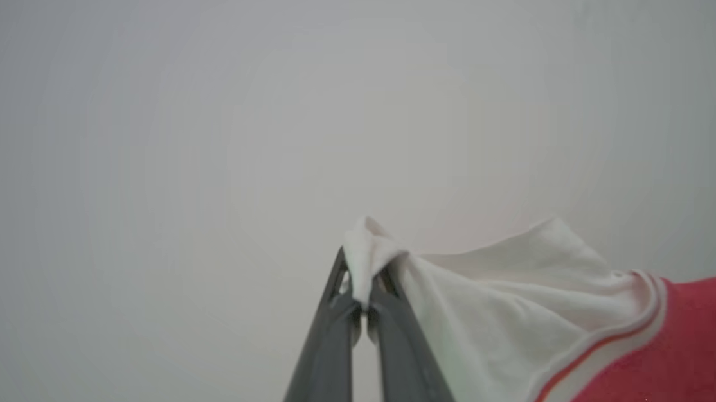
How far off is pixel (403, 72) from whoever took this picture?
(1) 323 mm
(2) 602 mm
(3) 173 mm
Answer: (1)
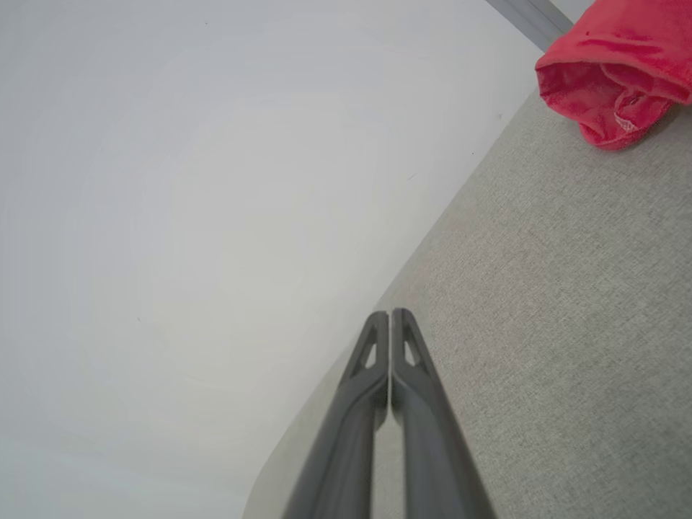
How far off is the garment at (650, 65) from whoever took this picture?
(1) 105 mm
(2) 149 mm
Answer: (2)
